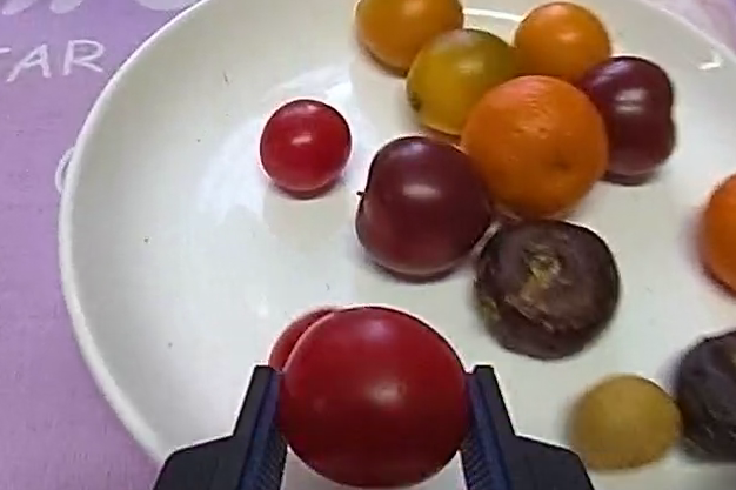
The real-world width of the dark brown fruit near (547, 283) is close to 1.6 in.
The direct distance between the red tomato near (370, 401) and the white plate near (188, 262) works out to 4.9 in.
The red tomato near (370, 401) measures 1.2 in across.
